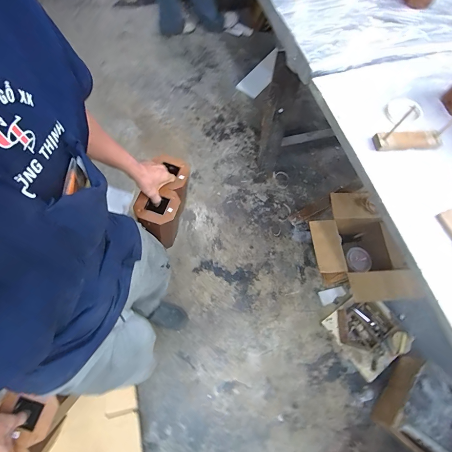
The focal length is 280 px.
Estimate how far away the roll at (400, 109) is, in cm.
75.2
